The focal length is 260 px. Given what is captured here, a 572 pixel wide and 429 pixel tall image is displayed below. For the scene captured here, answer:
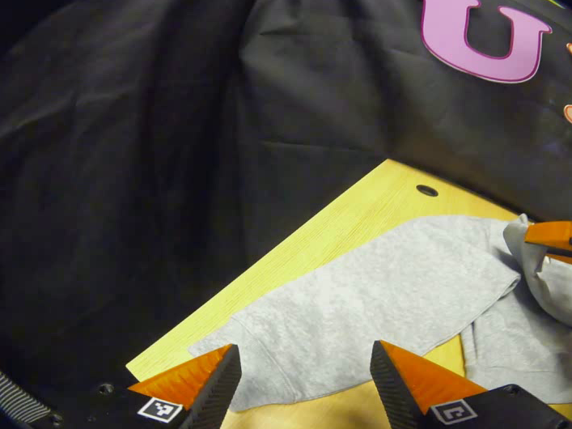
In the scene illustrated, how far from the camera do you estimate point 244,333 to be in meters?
0.21

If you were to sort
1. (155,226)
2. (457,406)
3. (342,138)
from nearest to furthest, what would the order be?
(457,406)
(155,226)
(342,138)

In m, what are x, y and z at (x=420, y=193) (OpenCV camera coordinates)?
(0.278, -0.055, 0.489)

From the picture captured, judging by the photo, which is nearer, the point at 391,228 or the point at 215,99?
the point at 391,228

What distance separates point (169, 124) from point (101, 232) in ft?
0.85

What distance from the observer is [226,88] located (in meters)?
0.53

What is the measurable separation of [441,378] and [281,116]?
646 mm

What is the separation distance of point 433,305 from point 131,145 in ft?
1.76

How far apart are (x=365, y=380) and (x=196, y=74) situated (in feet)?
2.04

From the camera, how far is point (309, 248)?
0.34 meters

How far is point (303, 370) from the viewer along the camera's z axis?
18.8cm

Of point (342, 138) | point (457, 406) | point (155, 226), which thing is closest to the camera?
point (457, 406)

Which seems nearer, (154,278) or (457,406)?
(457,406)

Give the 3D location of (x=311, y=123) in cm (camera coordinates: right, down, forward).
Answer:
(5.8, -26.1, 61.3)

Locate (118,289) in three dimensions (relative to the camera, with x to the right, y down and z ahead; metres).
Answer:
(-0.349, 0.160, 0.431)

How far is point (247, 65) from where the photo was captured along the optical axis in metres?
0.53

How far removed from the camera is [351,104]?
0.58 metres

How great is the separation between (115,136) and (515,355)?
0.67 metres

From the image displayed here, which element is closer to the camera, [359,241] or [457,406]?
[457,406]

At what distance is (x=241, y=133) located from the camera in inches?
24.55

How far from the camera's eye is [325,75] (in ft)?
1.80

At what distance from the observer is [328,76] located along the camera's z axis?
549mm

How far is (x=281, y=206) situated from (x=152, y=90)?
1.615ft
